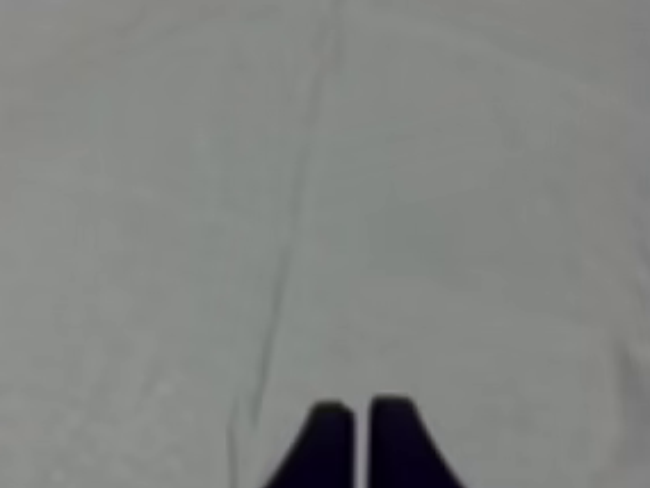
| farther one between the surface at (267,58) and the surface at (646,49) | the surface at (646,49) |
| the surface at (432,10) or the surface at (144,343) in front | the surface at (144,343) |
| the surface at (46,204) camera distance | 34.1 centimetres |
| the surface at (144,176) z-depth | 36.1 centimetres |
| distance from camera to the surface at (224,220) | 35.3 centimetres |
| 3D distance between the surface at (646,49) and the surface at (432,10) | 14.2 centimetres |
